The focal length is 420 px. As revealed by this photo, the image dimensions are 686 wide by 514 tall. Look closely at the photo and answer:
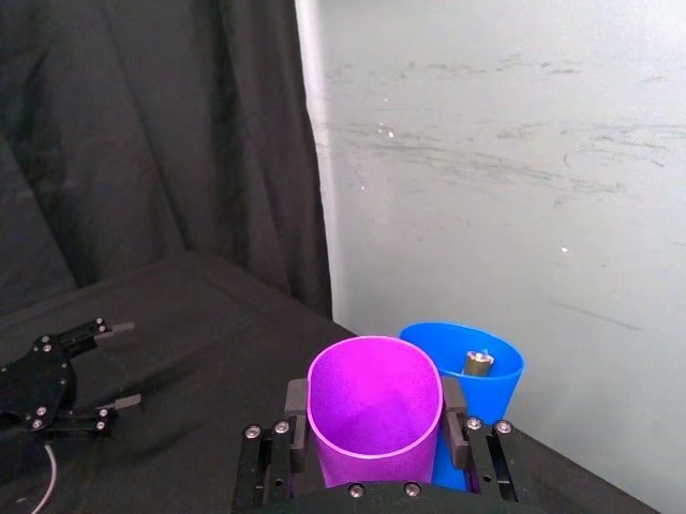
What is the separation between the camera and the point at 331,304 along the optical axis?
106.2 cm

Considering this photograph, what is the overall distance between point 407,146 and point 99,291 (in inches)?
23.05

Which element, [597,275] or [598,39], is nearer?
[598,39]

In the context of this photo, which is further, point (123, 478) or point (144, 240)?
point (144, 240)

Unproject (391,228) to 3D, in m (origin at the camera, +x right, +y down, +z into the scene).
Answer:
(0.098, -0.058, 0.841)

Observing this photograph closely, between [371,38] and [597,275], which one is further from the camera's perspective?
[371,38]

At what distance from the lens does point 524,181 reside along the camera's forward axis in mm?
598

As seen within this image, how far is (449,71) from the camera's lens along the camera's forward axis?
0.622 metres

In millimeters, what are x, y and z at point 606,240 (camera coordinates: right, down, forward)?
(343, -23, 545)

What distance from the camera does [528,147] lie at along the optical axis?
0.576 m

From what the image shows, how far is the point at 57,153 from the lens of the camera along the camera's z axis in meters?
0.656

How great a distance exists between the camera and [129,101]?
2.257 ft

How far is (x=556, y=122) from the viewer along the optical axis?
537 mm

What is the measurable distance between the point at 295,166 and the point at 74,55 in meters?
0.404

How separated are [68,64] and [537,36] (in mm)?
663

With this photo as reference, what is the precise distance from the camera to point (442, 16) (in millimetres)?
600

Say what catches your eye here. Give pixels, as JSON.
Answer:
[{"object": "blue cup", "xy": [498, 391]}]

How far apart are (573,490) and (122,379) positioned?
0.480 meters
